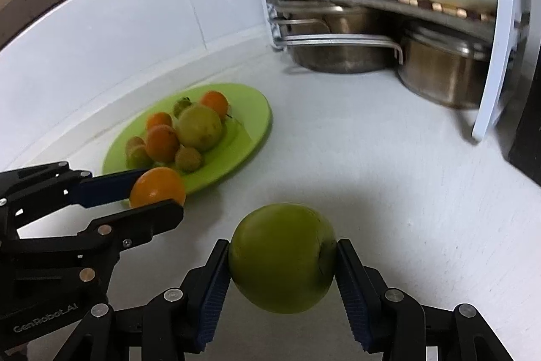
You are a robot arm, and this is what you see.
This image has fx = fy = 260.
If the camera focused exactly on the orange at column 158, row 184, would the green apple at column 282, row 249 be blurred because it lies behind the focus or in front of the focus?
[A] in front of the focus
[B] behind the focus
A
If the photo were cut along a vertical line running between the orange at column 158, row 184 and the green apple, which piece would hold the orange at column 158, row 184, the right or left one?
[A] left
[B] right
A
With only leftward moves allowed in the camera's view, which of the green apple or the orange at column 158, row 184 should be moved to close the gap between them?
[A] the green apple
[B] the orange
A
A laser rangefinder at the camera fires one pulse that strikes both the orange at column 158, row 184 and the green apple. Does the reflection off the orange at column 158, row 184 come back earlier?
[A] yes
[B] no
B
